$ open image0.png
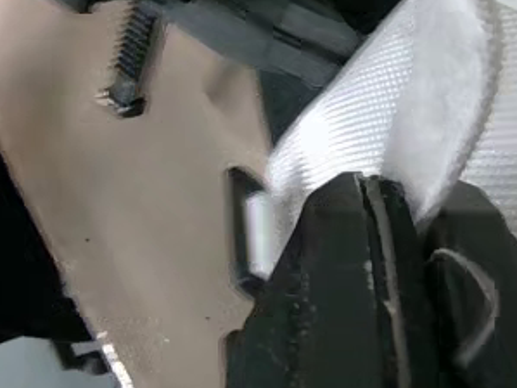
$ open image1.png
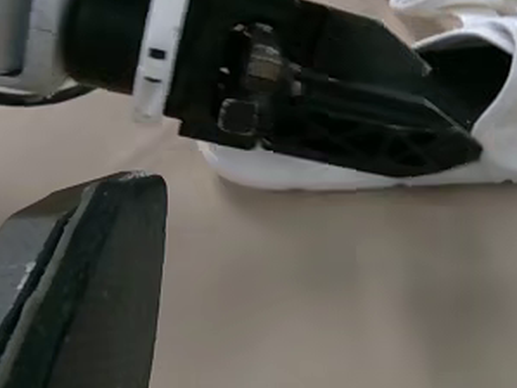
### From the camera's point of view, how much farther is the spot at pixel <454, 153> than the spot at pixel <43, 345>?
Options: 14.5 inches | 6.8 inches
6.8 inches

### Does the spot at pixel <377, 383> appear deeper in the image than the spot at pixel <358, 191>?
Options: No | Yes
No

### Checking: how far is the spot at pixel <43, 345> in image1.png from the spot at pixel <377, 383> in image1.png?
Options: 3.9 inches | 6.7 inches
6.7 inches

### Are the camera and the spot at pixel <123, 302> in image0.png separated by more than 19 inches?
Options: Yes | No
No

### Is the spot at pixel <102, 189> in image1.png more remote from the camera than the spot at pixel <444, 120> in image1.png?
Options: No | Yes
No

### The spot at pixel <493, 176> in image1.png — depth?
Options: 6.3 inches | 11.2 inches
11.2 inches

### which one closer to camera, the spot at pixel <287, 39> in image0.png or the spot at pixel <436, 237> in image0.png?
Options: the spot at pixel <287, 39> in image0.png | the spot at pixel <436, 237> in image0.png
the spot at pixel <436, 237> in image0.png

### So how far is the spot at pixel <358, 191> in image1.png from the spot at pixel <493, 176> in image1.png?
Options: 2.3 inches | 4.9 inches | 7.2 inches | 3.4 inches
2.3 inches

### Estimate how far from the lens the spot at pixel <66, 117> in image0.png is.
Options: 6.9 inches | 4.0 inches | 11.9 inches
11.9 inches

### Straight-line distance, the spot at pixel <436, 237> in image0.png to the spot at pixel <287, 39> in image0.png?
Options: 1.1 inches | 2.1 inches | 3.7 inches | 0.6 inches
3.7 inches

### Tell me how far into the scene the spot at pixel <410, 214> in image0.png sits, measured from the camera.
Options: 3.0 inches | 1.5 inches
3.0 inches

